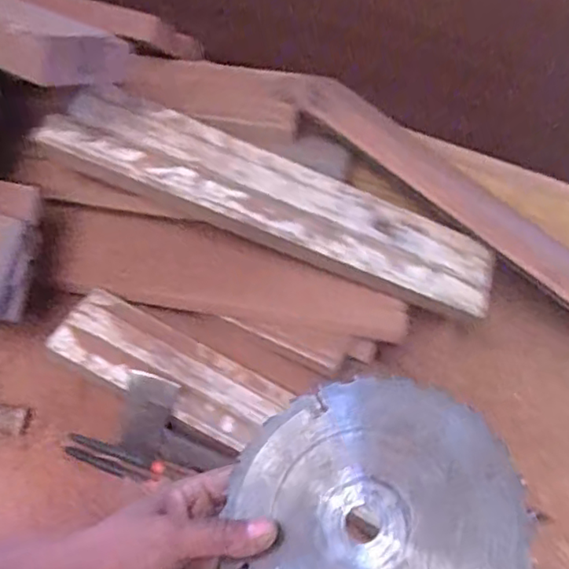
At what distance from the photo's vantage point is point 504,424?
1.076m

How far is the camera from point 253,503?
35.7cm

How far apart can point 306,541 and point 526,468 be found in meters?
0.841

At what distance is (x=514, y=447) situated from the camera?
106.7 cm

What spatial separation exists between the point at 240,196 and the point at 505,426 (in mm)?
610

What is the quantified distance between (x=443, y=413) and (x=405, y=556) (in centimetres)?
8.0

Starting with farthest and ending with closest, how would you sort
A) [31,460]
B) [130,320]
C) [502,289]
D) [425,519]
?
[502,289], [130,320], [31,460], [425,519]

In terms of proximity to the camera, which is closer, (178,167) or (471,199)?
(178,167)

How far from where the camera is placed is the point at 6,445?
0.827 metres

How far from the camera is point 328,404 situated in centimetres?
37.3

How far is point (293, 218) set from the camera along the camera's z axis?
0.870 meters

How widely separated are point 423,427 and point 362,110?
87.5cm

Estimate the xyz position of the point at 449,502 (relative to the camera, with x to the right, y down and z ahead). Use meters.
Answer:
(0.087, 0.114, 0.322)

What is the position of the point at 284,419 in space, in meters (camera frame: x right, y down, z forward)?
(0.000, 0.083, 0.378)

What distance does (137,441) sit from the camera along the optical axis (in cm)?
86.2

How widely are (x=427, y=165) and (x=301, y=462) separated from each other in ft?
2.859

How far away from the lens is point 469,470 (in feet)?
1.074

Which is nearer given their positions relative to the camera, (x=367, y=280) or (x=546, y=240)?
(x=367, y=280)

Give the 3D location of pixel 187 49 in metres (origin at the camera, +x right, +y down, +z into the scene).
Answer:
(-0.176, -0.421, 1.185)

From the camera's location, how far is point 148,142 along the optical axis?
0.852 m

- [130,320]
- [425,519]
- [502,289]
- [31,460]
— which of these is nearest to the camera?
[425,519]

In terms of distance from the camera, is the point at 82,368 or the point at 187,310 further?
the point at 187,310

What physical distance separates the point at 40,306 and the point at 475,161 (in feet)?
2.558
